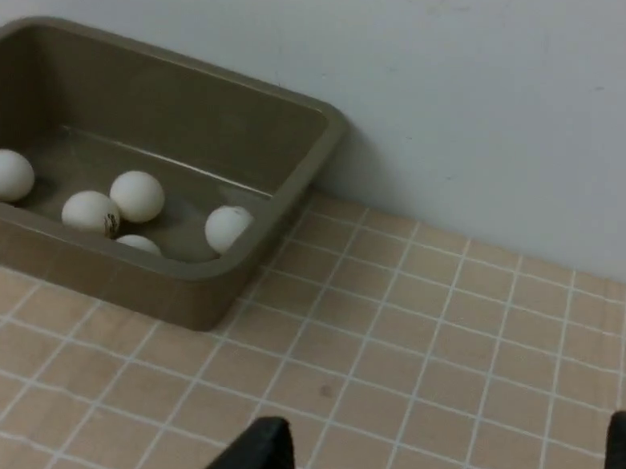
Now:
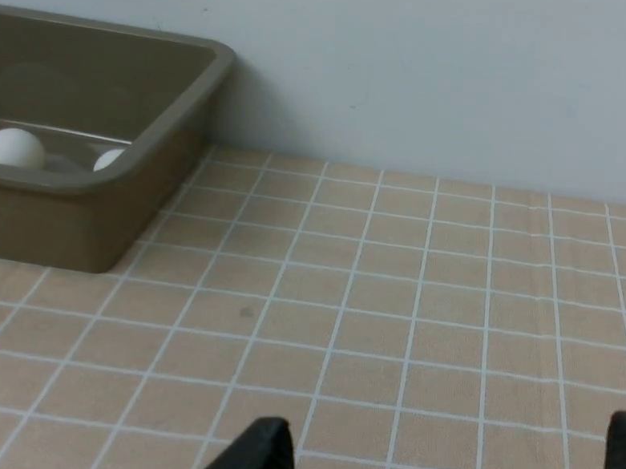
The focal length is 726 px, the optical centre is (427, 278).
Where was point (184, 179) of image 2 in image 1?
[285, 231]
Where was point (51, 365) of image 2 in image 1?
[153, 429]
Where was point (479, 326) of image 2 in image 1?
[539, 435]
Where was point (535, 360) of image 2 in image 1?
out of view
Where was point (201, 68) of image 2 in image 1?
[316, 135]
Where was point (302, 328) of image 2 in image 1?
[374, 415]
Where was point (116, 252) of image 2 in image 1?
[219, 312]
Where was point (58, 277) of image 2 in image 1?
[165, 332]
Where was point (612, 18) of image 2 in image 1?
out of view
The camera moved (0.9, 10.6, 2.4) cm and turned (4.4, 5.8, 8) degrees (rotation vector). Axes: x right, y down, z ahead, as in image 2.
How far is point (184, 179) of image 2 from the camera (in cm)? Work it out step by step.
Same point in image 1: (285, 231)
Lens distortion: small
Corrected for the turn = (285, 231) rotated by (-4.4, -5.8, -8) degrees = (206, 312)
Shift in y = 312 - 179 = 133 px
Pixels from centre = 312 - 278 = 34 px
Depth = (focal length * move down - pixels from centre * move ahead) / shift = (726 * 10.6 - 34 * 2.4) / 133 = (7695.6 - 81.6) / 133 = 7614 / 133 = 57.2 cm
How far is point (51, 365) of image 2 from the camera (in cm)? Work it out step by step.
Same point in image 1: (153, 429)
Lens distortion: small
Corrected for the turn = (153, 429) rotated by (-4.4, -5.8, -8) degrees = (88, 541)
Shift in y = 541 - 365 = 176 px
Pixels from centre = 541 - 278 = 263 px
Depth = (focal length * move down - pixels from centre * move ahead) / shift = (726 * 10.6 - 263 * 2.4) / 176 = (7695.6 - 631.2) / 176 = 7064.4 / 176 = 40.1 cm
